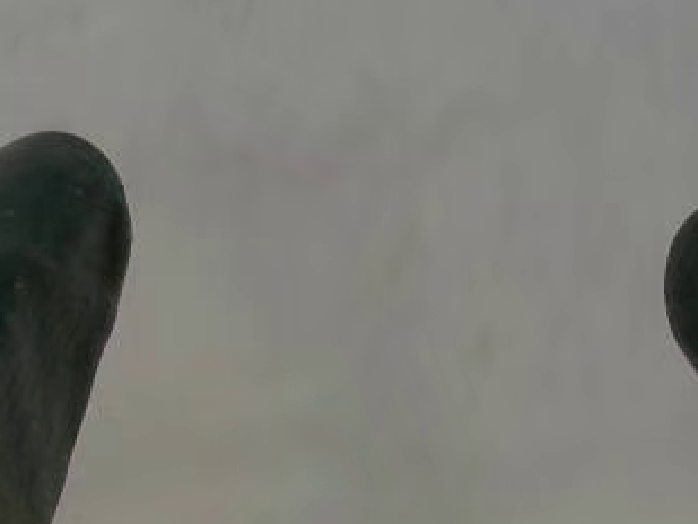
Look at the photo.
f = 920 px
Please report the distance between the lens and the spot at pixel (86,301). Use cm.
I'd estimate 9.1 cm.
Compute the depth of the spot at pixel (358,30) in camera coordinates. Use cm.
I'd say 38.9 cm.
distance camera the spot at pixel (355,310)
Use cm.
Estimated at 50.1 cm.
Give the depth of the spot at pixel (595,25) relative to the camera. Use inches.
16.0 in.
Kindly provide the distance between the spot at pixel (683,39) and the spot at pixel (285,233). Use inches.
Roughly 8.3 in in a straight line.
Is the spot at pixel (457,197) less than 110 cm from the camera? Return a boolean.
true
